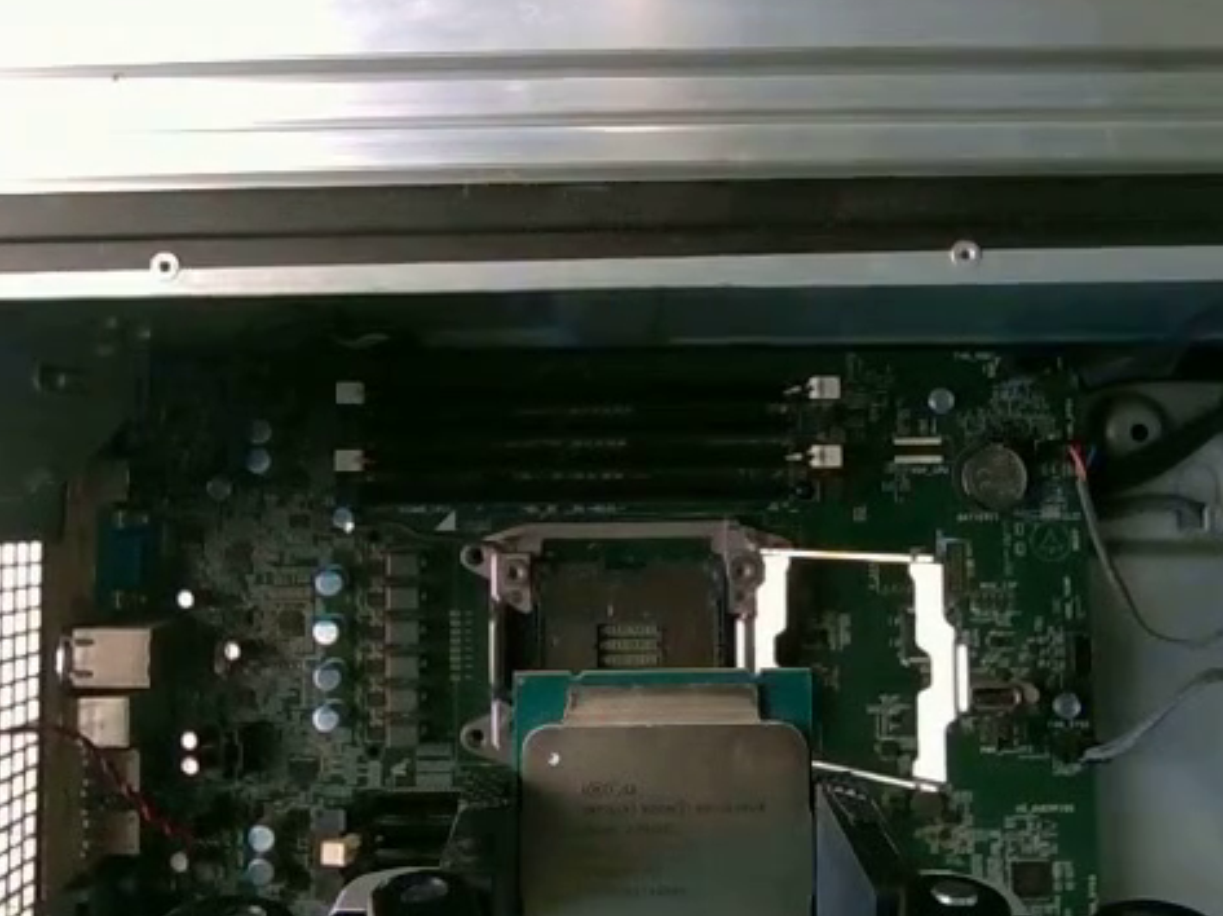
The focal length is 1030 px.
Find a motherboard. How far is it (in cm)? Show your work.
Position in the image: (360, 539)
Edges: (150, 627), (1086, 643)
Apparent size = √((1086 - 150)² + (643 - 627)²) = 936 px
Actual size ≈ 28.0 cm
Depth = focal length · actual size / apparent size = 1030 · 28.0 / 936 = 30.8 cm
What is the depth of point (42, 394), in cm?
24.2
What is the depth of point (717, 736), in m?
0.15
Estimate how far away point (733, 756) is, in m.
0.15
